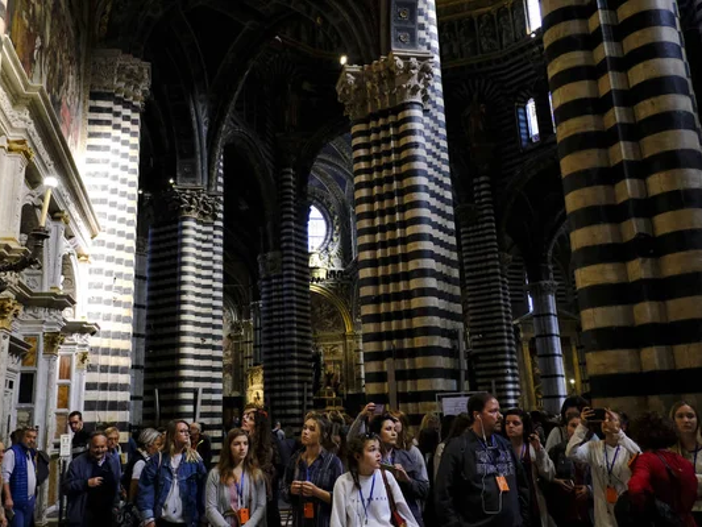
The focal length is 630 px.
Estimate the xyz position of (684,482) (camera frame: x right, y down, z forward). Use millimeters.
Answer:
(1916, 1261, 3653)

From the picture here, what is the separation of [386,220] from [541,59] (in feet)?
53.7

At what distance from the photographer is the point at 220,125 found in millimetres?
22407

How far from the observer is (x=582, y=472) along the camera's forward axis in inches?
211

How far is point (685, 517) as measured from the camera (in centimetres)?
367

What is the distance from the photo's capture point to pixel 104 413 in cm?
1322

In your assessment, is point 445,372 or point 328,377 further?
point 328,377

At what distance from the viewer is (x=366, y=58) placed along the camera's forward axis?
1559 centimetres

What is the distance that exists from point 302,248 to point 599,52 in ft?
66.4

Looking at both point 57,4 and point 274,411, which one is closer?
point 57,4

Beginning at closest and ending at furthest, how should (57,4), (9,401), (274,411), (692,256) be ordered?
(692,256)
(9,401)
(57,4)
(274,411)

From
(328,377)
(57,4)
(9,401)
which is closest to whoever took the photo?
(9,401)

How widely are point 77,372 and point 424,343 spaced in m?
6.87

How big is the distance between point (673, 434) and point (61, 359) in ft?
35.9

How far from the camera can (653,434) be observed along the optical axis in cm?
380

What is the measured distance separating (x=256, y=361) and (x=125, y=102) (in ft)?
73.6

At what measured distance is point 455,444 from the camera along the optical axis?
4.57m

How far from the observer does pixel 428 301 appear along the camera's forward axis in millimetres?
12943

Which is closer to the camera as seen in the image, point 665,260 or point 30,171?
point 665,260

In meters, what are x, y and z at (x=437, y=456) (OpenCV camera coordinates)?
(0.81, 1.80, 5.92)

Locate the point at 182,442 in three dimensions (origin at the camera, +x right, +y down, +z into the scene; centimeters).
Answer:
(-141, 149, 530)

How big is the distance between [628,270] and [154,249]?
1723cm

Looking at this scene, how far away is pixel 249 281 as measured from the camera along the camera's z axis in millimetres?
38918
